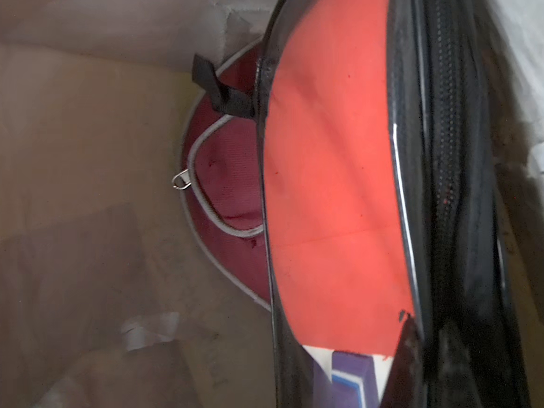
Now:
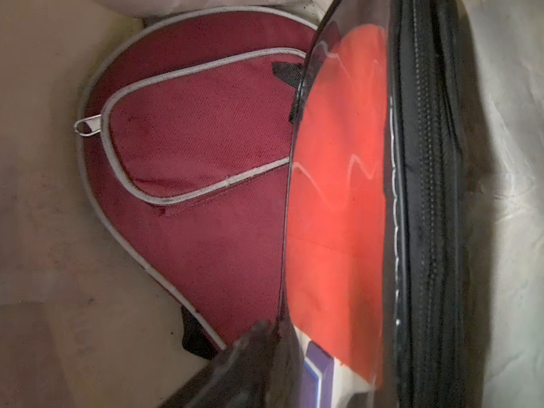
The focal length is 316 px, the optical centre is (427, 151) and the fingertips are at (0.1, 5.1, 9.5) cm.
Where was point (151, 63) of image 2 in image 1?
[215, 109]
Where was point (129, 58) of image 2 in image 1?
[201, 111]
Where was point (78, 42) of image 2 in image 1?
[159, 109]
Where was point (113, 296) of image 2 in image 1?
[235, 329]
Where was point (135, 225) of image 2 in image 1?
[236, 260]
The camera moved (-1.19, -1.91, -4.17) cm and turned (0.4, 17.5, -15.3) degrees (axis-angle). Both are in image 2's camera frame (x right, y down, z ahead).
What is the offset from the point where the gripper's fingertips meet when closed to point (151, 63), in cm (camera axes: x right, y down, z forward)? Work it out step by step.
Same point in image 1: (215, 109)
Lens distortion: small
Without the rotation = (215, 109) rotated by (-0.4, -17.5, 15.3) degrees = (62, 11)
Parallax in x = 62 - 151 = -89 px
Pixels from centre = 62 - 427 = -365 px
Depth = (focal length · move right - pixels from centre · move ahead) / parallax = (316 · (-1.19) - (-365) · (-4.17)) / (-89) = (-376.04 - 1522.05) / (-89) = -1898.09 / (-89) = 21.3 cm
Right of the camera ≈ -18.7 cm
Down from the camera ≈ -5.6 cm
Offset = (right, down, depth) - fingertips = (-18.7, -5.6, 21.3) - (0.1, 5.1, 9.5) = (-18.8, -10.7, 11.8) cm
If I closed now, would that point be between the fingertips? no
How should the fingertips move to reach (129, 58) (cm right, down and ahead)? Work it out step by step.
Same point in image 1: (201, 111)
Lens distortion: small
Without the rotation = (201, 111) rotated by (-0.4, -17.5, 15.3) degrees = (37, 6)
Parallax in x = 37 - 129 = -92 px
Pixels from centre = 37 - 427 = -390 px
Depth = (focal length · move right - pixels from centre · move ahead) / parallax = (316 · (-1.19) - (-390) · (-4.17)) / (-92) = (-376.04 - 1626.3) / (-92) = -2002.34 / (-92) = 21.8 cm
Right of the camera ≈ -20.6 cm
Down from the camera ≈ -6.0 cm
Offset = (right, down, depth) - fingertips = (-20.6, -6.0, 21.8) - (0.1, 5.1, 9.5) = (-20.7, -11.1, 12.3) cm
If I closed now, would that point be between the fingertips? no
